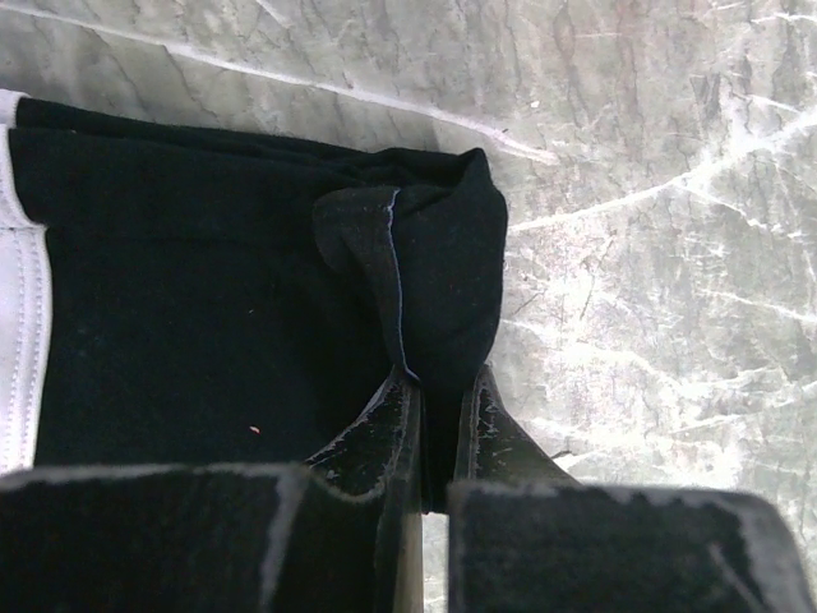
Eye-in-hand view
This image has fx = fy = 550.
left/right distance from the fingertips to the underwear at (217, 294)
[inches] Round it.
left: 2
